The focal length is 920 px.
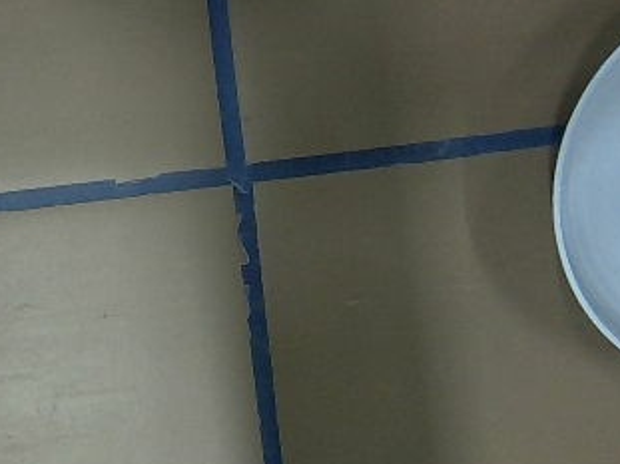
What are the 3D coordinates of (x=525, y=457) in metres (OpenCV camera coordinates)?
(0.116, 0.122, 0.512)

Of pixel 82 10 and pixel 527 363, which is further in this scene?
pixel 527 363

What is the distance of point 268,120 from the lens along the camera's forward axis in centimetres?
47.1

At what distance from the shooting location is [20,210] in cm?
45.9

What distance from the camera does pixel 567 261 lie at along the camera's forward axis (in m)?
0.473

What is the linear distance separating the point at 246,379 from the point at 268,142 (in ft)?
0.409

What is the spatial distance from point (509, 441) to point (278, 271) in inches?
6.18

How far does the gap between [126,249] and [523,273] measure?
207 mm

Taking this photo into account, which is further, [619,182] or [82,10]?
[619,182]

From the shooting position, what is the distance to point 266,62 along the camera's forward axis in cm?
46.7

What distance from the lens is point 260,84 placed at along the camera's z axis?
468 millimetres

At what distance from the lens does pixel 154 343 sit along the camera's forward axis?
1.562 feet

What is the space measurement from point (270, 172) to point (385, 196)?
61mm

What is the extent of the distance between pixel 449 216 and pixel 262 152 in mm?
103

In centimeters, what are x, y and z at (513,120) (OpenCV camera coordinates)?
(10.2, -5.6, 48.9)

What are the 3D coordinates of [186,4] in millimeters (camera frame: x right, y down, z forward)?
(-61, -112, 458)

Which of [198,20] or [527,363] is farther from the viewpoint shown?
[527,363]

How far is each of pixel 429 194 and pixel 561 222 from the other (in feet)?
0.213

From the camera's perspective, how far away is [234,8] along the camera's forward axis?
0.462 meters

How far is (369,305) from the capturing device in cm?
49.0

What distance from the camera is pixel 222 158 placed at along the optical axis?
47.0 centimetres
